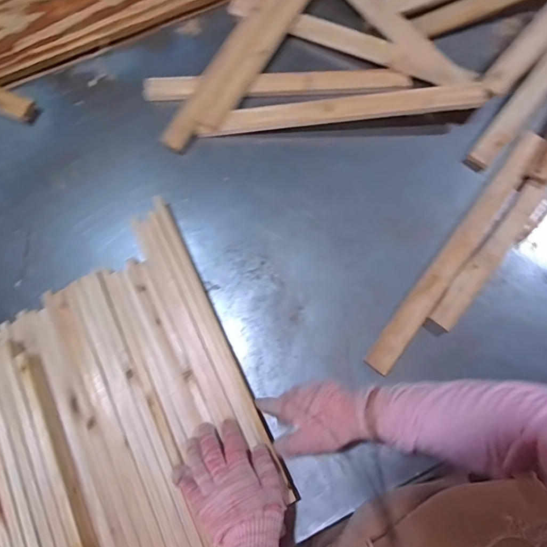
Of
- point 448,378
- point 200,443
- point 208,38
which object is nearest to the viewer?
point 200,443

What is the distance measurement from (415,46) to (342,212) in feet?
1.010

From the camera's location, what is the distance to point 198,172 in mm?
703

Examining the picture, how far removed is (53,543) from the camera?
0.477 m

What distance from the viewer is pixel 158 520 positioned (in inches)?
20.36

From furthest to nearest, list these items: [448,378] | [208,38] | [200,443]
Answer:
[208,38] > [448,378] > [200,443]

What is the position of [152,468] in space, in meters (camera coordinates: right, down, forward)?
(-0.159, 0.255, 0.536)

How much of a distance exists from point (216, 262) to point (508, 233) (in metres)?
0.466

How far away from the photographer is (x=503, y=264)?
0.631 meters

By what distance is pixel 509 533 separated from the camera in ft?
0.761

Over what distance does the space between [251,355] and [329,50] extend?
1.831 feet

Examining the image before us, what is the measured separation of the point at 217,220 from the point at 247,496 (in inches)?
16.05

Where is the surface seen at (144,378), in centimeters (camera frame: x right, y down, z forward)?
(-18.1, 14.7, 57.3)

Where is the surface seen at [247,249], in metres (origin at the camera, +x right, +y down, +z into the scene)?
(-0.042, -0.039, 0.664)

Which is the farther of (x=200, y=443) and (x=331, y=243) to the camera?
(x=331, y=243)

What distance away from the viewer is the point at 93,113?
714mm

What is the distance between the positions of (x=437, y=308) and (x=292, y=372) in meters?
0.239

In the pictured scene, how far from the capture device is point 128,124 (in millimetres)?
733

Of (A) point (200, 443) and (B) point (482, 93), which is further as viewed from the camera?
(B) point (482, 93)

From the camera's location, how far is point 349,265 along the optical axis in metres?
0.658

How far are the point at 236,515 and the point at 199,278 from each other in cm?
32.7

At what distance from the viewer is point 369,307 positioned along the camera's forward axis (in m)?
0.635

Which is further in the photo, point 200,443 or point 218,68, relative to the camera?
point 218,68
